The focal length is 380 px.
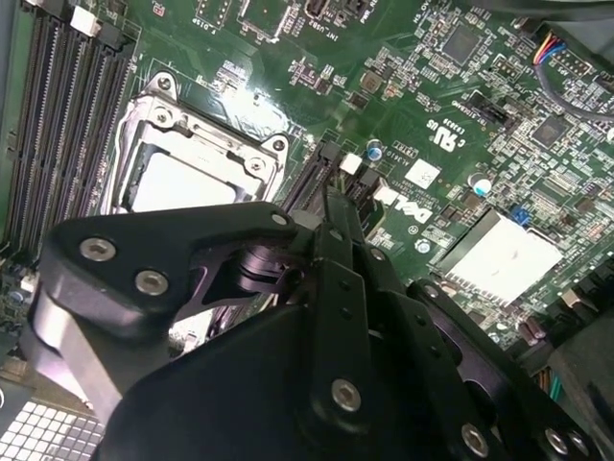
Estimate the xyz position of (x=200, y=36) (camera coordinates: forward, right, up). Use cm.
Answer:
(15.4, -4.3, 7.8)

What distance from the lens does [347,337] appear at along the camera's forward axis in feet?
0.25

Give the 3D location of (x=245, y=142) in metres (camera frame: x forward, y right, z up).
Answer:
(0.174, -0.028, 0.039)

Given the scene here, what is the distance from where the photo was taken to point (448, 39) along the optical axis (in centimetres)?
15.1

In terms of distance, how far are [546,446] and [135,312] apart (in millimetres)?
86

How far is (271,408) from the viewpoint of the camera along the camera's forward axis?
6.3cm

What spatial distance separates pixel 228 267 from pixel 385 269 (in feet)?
0.17

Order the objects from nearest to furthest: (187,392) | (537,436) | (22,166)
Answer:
(187,392), (537,436), (22,166)

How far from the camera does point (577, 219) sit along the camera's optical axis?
0.19 metres

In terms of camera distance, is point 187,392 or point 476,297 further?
point 476,297

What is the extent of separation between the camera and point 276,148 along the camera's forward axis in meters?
0.18

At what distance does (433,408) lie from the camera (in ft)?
0.23

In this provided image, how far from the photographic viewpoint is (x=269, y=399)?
6.4cm

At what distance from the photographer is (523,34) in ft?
0.49

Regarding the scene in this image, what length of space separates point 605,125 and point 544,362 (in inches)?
5.24

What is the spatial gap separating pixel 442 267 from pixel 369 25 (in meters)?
0.13

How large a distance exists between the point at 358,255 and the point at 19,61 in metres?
0.16

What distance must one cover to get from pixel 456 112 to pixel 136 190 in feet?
0.51

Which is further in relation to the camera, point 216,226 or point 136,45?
point 136,45

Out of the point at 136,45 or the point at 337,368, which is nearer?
the point at 337,368

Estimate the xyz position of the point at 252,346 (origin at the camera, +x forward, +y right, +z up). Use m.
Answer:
(0.074, -0.010, -0.023)

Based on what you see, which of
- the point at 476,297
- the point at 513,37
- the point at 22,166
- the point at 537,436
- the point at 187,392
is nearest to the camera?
the point at 187,392

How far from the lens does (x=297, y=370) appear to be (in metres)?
0.07
